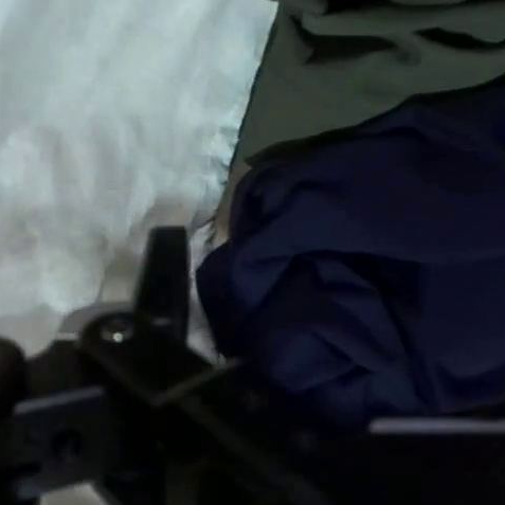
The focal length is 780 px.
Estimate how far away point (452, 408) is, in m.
0.368
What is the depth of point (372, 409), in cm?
36.6
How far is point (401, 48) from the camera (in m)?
0.320
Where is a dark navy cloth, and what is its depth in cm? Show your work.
Position in the image: (400, 282)
Edges: (439, 101), (478, 407)
Size in pixels = √((478 − 439)² + (407 − 101)²) = 308 px
Real size ≈ 14.7 cm
Distance from the camera = focal length × real size ÷ size in pixels = 780 × 14.7 ÷ 308 = 37.2 cm
